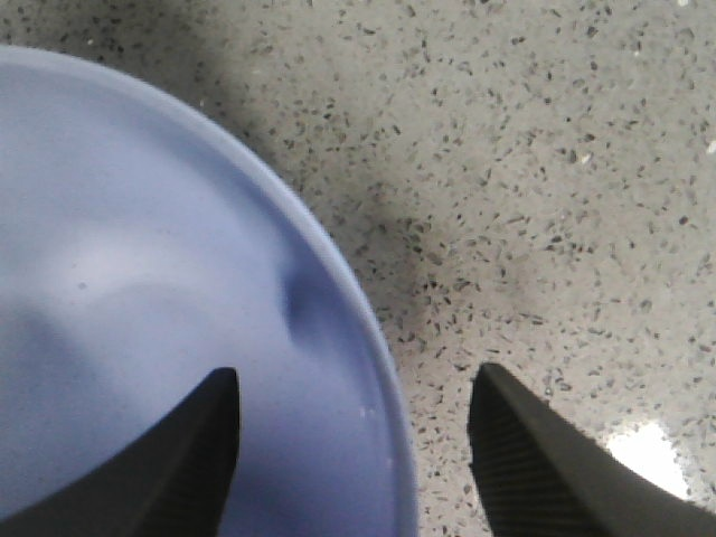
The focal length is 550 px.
### Is the bowl @ 134,279 more remote from the camera than pixel 206,132? Answer yes or no.
Yes

### If I drew a straight line from pixel 671,172 to the bowl @ 134,279, how long would it be? Use cm.
About 15.3 cm

### Where along the depth axis is pixel 530,283, counting from the camera? Use cm.
About 15.5 cm

### Please compute the straight-line distance between pixel 530,283 and pixel 671,497. Use cm.
About 8.9 cm

### Is pixel 671,172 in excess of 9 cm from the lens? Answer yes or no.
Yes

